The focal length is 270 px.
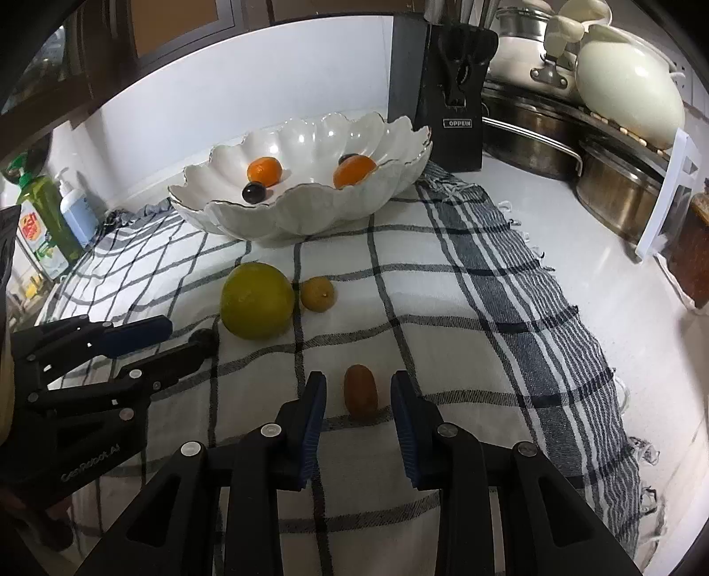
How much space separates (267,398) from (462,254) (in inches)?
6.84

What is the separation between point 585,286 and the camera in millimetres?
173

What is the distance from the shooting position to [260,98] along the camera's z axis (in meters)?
0.326

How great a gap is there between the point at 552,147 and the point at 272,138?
0.407 m

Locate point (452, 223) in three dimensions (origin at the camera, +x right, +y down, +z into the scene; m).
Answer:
(0.086, -0.075, 0.233)

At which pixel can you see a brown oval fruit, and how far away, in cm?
(361, 391), 13.1 cm

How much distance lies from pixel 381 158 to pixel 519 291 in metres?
0.226

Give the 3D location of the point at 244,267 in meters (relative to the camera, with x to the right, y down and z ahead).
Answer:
(-0.069, -0.022, 0.154)

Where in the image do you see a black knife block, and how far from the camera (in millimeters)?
(457, 111), 255 millimeters

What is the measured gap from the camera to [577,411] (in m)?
0.112

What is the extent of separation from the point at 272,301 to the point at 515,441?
5.98 inches

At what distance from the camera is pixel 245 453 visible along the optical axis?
6.4 cm

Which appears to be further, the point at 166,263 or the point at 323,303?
the point at 166,263

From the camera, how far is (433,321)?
166 millimetres

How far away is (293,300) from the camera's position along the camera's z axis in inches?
6.35

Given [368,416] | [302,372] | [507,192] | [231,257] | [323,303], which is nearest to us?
[368,416]

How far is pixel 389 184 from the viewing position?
0.616ft

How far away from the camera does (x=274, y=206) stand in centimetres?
16.5

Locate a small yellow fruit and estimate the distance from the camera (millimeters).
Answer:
(318, 293), 172 millimeters

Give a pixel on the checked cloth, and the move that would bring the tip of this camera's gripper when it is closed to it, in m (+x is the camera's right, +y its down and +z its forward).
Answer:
(443,310), offset (0.054, -0.033, 0.041)

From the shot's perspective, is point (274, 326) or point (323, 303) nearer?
point (274, 326)
